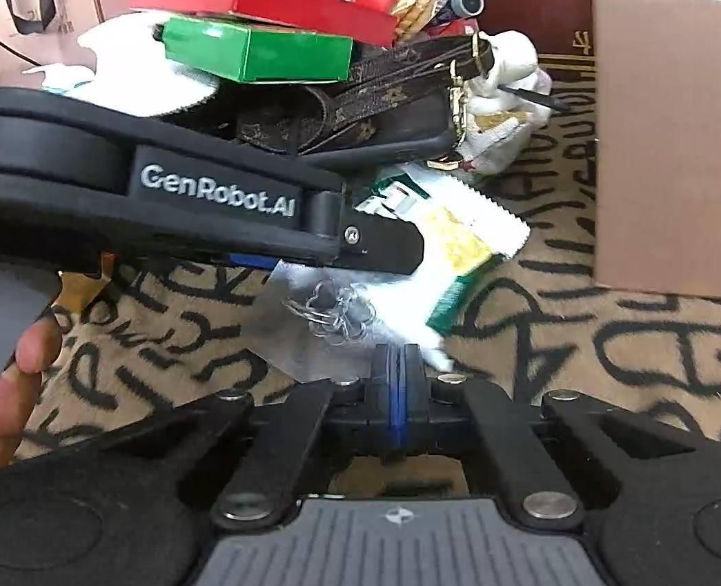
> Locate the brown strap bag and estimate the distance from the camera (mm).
(x=370, y=101), 210 mm
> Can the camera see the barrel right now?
no
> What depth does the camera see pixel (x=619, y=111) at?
I'd estimate 141 mm.
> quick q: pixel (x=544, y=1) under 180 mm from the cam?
no
